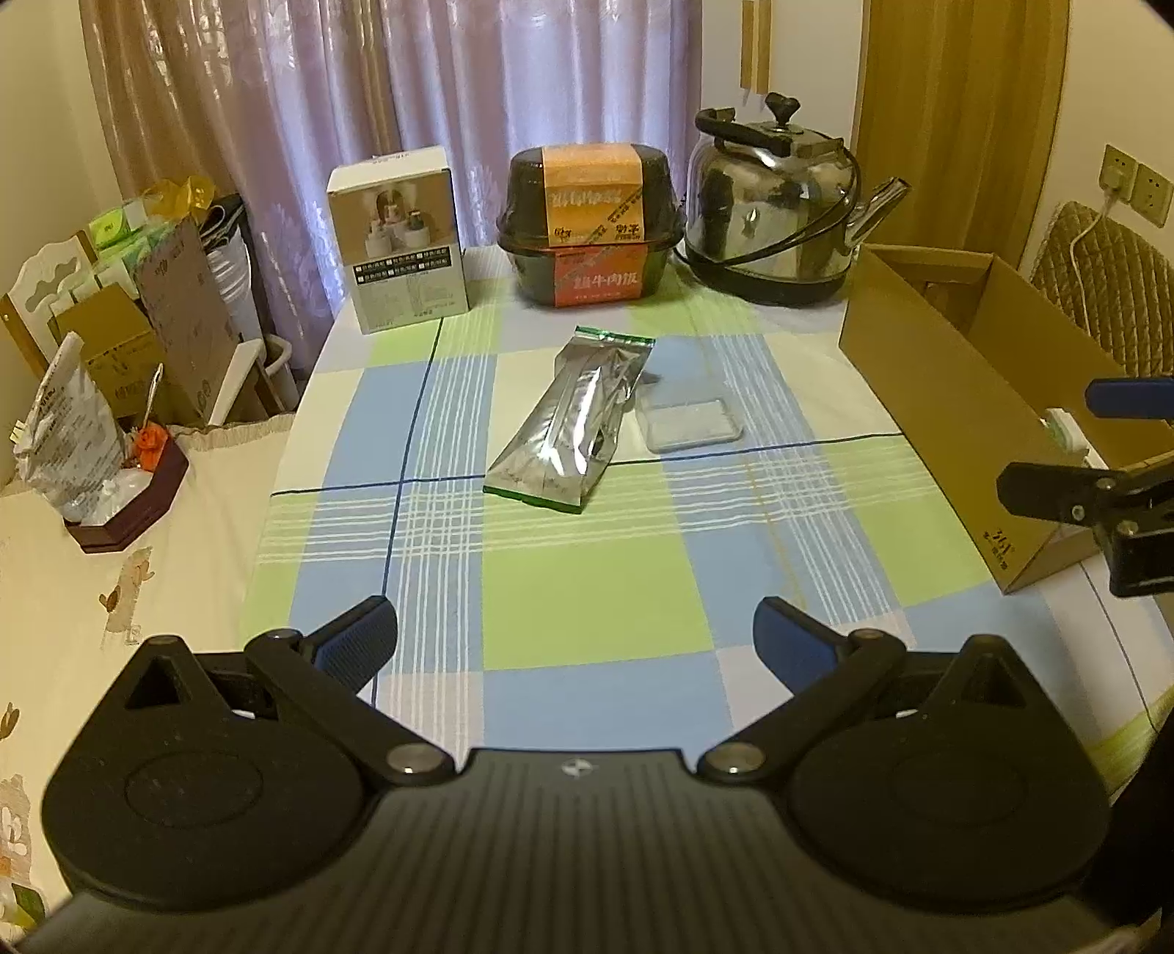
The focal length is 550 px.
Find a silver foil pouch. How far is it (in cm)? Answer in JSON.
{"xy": [569, 425], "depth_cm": 42.4}
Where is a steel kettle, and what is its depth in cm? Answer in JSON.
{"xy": [774, 202], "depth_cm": 53.6}
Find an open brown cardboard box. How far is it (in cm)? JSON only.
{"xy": [946, 411], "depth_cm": 38.3}
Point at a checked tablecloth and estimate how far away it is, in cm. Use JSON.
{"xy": [587, 587], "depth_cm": 37.0}
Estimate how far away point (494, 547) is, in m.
0.40
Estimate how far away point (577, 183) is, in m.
0.50
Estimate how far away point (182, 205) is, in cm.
104.7
